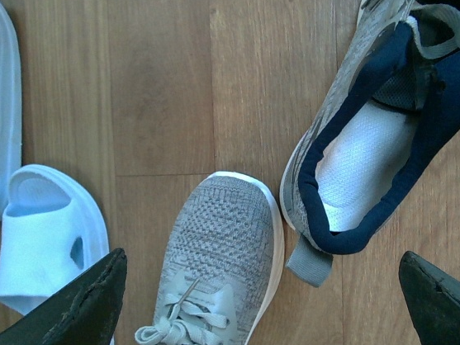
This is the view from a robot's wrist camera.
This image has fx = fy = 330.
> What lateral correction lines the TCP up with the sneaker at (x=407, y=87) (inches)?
Maybe 4.0 in right.
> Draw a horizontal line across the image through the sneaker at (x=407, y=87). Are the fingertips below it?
Yes.
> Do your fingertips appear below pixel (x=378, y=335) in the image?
No.
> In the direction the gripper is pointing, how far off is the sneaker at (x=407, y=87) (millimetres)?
Estimated 140 mm.
